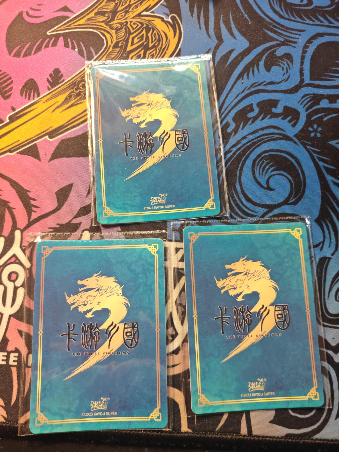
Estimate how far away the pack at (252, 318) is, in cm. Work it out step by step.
Opposite edges: (252, 223), (252, 409)
Real size ≈ 9.1 cm
Size in the image = 409 - 223 = 186 px
Focal length ≈ 340 px
Depth = focal length * real size / size in the image = 340 * 9.1 / 186 = 16.6 cm
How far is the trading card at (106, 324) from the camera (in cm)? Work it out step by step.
Opposite edges: (97, 240), (97, 429)
Real size ≈ 9.1 cm
Size in the image = 429 - 240 = 189 px
Depth = focal length * real size / size in the image = 340 * 9.1 / 189 = 16.4 cm
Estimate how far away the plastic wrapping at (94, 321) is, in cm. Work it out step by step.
Opposite edges: (67, 233), (67, 432)
Real size ≈ 9.6 cm
Size in the image = 432 - 233 = 199 px
Depth = focal length * real size / size in the image = 340 * 9.6 / 199 = 16.4 cm
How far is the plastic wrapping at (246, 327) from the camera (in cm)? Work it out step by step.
Opposite edges: (242, 221), (242, 411)
Real size ≈ 9.3 cm
Size in the image = 411 - 221 = 190 px
Depth = focal length * real size / size in the image = 340 * 9.3 / 190 = 16.6 cm
